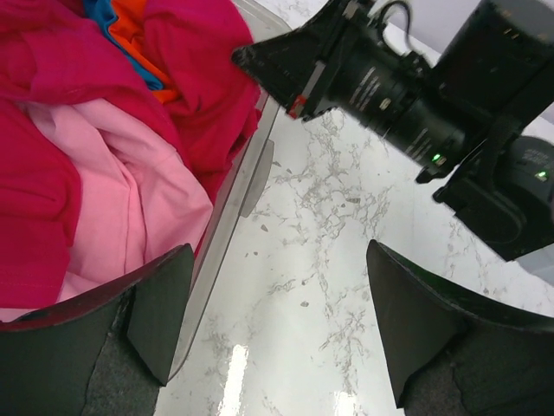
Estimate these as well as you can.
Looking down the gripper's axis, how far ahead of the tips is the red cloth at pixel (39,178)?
0.119 m
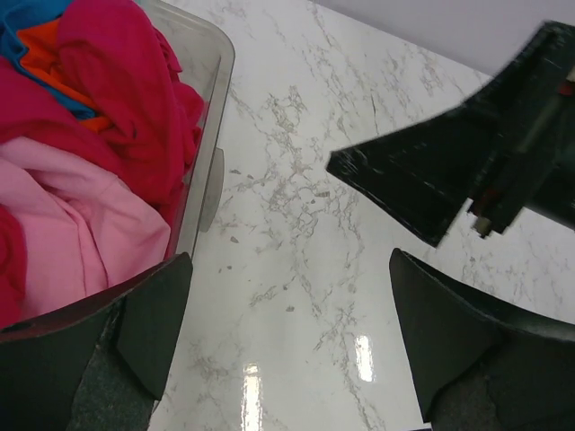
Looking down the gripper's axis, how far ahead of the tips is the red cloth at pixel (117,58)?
0.212 m
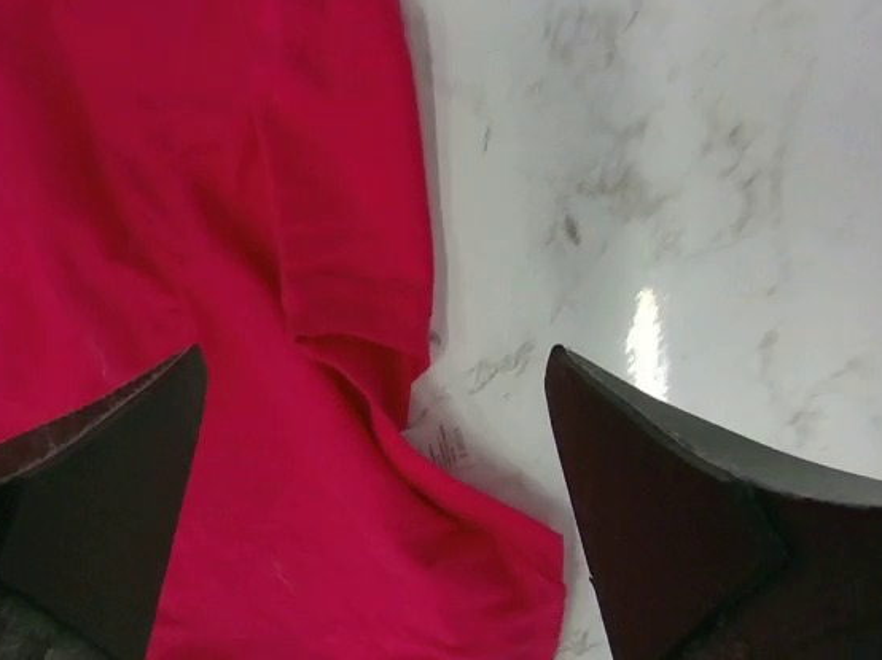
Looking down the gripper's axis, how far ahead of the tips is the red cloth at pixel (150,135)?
0.191 m
